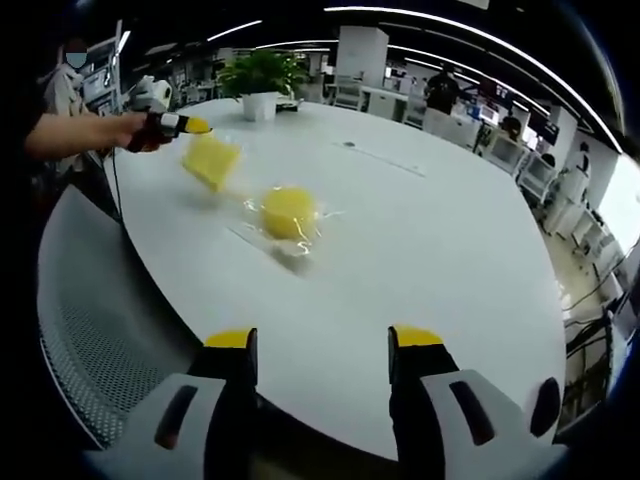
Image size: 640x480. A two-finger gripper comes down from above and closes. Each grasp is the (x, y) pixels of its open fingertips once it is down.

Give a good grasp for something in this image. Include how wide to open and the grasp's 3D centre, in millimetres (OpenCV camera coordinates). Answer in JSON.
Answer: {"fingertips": [[258, 219], [317, 216]], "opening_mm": 90, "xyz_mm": [-51, -28, 317]}

